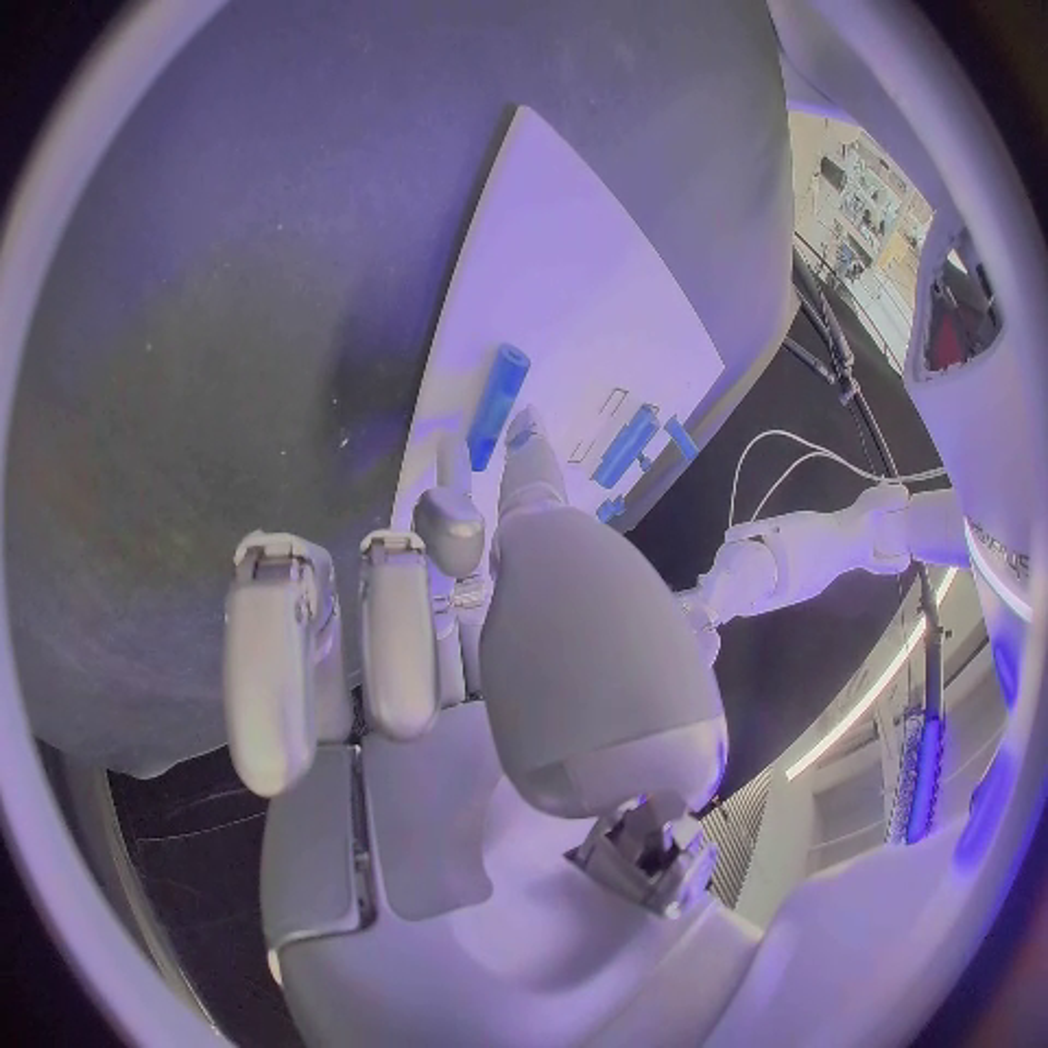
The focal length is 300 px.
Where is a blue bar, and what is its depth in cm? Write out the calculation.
Position in the image: (642, 426)
Endpoints: (598, 483), (654, 411)
Size in pixels = √((654 − 598)² + (483 − 411)²) = 91 px
Actual size ≈ 6.3 cm
Depth = focal length × actual size ÷ size in pixels = 300 × 6.3 ÷ 91 = 20.8 cm
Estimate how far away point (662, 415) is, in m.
0.282
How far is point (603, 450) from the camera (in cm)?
21.7
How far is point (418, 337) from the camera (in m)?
0.095
